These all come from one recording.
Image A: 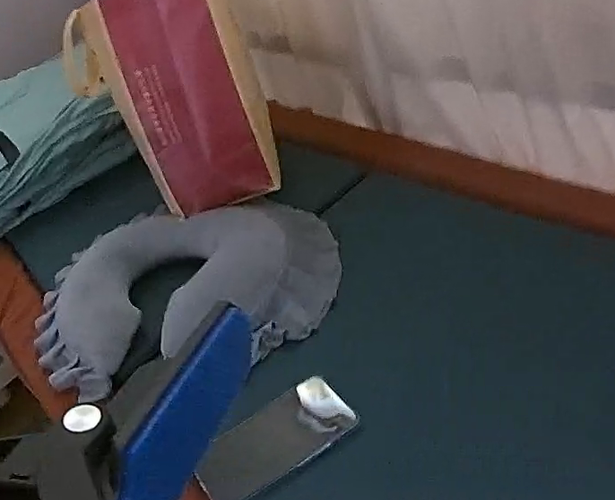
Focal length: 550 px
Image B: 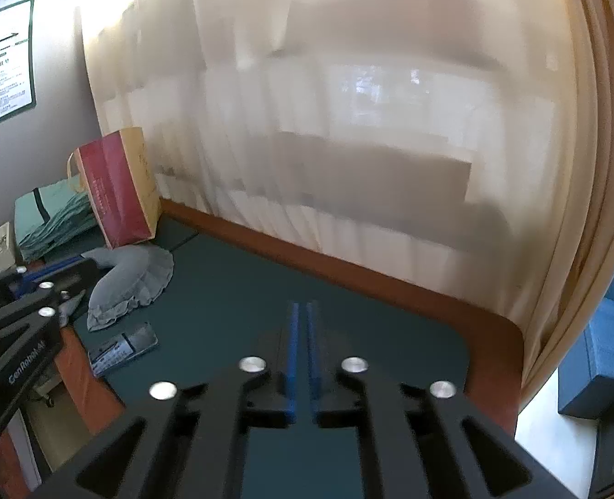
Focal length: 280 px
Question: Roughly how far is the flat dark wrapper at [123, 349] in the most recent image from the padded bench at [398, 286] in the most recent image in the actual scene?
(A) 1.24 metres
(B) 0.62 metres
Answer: B

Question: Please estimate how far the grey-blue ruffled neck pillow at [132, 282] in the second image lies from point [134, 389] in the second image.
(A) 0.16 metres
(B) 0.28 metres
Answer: B

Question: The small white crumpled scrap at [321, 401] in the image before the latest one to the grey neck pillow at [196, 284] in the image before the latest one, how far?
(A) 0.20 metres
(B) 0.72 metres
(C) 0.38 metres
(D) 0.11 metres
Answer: A

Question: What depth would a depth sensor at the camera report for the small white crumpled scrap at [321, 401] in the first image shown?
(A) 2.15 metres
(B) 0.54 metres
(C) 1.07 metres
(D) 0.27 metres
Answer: B

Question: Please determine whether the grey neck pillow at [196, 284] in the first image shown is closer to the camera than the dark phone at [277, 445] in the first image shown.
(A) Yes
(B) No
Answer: B

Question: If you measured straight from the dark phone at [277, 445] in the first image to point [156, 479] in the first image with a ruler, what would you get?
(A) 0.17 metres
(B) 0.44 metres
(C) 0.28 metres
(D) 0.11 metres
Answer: B

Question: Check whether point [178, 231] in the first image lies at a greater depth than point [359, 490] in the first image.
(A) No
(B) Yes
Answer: B

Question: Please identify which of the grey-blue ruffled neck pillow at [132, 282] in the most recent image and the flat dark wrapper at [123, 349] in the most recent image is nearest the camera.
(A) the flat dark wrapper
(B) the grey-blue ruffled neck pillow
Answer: A

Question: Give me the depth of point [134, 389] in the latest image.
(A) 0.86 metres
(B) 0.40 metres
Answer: B

